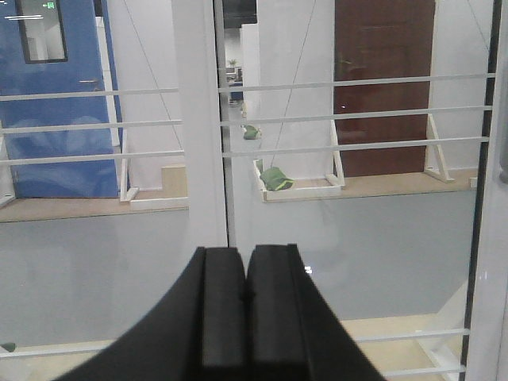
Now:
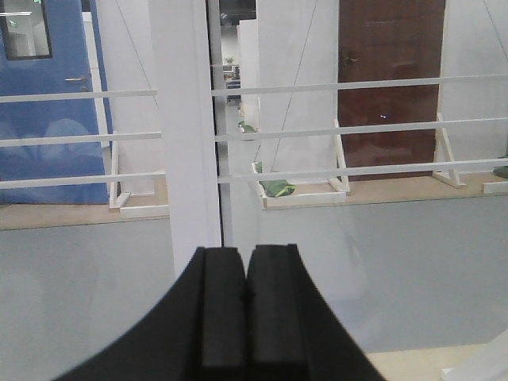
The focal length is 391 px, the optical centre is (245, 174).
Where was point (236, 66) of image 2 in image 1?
[239, 68]
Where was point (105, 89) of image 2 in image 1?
[115, 88]
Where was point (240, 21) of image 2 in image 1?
[243, 25]
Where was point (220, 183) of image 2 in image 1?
[225, 177]
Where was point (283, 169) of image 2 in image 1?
[282, 164]
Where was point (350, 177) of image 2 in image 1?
[345, 173]
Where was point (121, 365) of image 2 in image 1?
on the gripper
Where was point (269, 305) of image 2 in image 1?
on the gripper
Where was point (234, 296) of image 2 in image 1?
on the gripper
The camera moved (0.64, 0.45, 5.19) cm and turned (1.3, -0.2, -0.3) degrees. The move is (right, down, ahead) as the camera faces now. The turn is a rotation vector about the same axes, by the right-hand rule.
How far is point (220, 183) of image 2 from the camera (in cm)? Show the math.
Same point in image 1: (225, 177)
Lens distortion: small
With the camera's turn undone = (225, 177) rotated by (-1.3, 0.2, 0.3) degrees = (226, 186)
Parallax in x = 226 - 220 = 6 px, too small to triangulate
Depth ~ 61.0 cm
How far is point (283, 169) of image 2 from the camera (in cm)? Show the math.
Same point in image 1: (282, 164)
Lens distortion: small
With the camera's turn undone = (282, 164) rotated by (-1.3, 0.2, 0.3) degrees = (283, 173)
Parallax in y = 173 - 169 = 4 px, too small to triangulate
Depth ~ 62.8 cm
